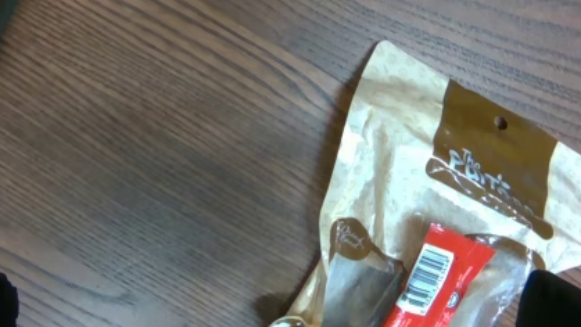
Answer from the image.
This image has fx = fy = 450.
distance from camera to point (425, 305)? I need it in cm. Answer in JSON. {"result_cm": 21.5}
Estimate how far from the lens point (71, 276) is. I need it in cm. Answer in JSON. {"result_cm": 25.0}
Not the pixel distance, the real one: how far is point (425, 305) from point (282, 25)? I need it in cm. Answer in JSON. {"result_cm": 15.5}
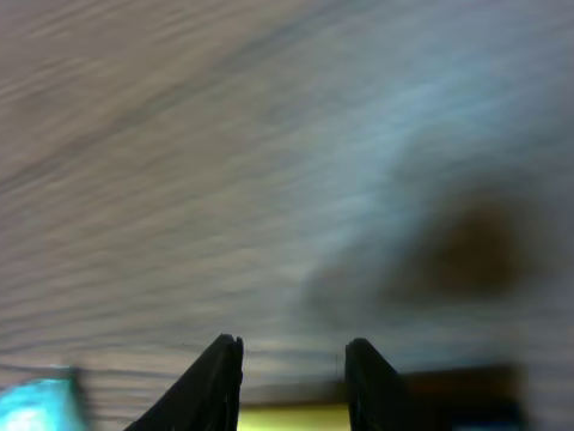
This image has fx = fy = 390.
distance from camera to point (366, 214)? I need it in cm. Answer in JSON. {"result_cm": 13.2}
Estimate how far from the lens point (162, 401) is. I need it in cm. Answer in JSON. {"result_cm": 6.3}
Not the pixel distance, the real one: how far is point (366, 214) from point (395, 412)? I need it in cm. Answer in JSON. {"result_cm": 7.9}
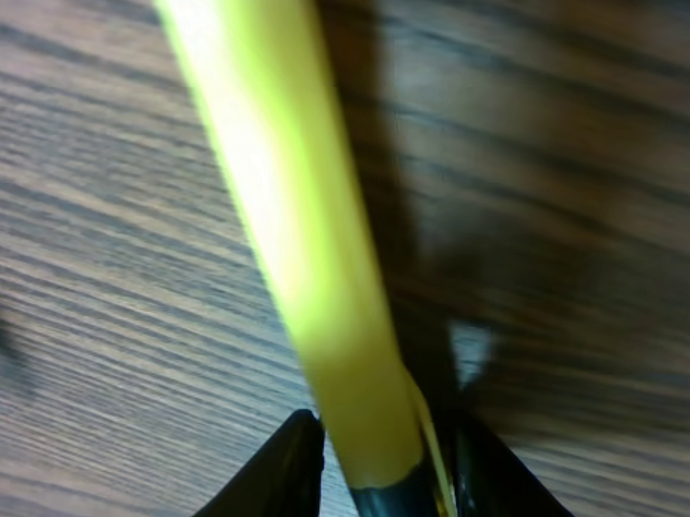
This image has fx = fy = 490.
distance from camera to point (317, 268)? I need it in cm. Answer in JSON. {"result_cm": 7.3}
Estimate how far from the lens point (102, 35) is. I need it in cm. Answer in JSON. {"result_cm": 7.9}
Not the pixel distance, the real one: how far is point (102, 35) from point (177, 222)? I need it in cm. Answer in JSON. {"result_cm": 3.2}
